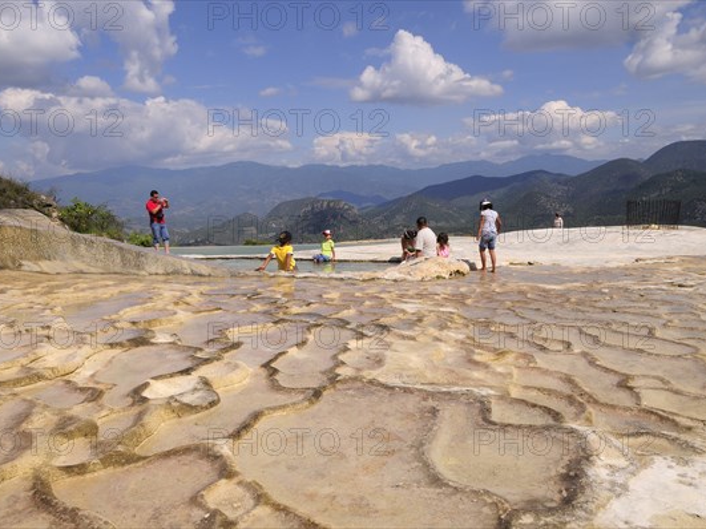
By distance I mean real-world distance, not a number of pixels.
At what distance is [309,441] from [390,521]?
671mm

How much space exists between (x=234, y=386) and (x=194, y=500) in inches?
46.0

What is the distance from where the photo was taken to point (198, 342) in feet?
12.3

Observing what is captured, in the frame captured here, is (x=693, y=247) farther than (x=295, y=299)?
Yes

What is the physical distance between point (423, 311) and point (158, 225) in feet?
27.0

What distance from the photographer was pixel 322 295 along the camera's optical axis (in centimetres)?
628

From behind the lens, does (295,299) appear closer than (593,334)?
No

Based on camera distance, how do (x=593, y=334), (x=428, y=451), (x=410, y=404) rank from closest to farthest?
(x=428, y=451) < (x=410, y=404) < (x=593, y=334)

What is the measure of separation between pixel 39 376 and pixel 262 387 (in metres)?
1.29

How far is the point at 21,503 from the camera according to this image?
5.67 ft

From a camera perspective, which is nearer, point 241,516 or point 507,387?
point 241,516

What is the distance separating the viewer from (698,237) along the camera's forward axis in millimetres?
18221

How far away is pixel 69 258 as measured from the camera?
25.4ft

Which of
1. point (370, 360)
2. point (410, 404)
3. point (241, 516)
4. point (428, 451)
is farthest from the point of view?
point (370, 360)

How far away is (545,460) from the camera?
2158mm

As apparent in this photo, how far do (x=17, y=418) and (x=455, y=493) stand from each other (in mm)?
2017

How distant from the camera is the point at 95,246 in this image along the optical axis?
7888 mm

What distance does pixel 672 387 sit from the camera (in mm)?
3210

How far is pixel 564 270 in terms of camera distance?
11310 mm

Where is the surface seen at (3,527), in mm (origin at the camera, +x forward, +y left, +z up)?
(1609, 1129, -848)

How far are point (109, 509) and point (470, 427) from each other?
159 cm

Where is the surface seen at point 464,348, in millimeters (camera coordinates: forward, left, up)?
(3851, -837, -636)

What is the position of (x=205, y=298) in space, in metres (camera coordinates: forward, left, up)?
(5.63, 1.65, -0.38)
